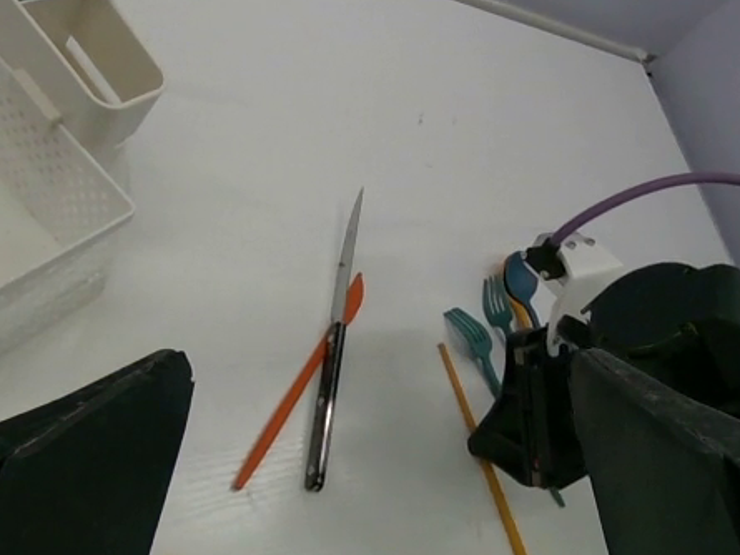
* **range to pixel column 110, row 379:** 12.2 cm
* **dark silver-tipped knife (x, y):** column 333, row 364
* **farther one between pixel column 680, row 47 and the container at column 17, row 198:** Pixel column 680, row 47
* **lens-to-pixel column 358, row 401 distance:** 45.6 cm
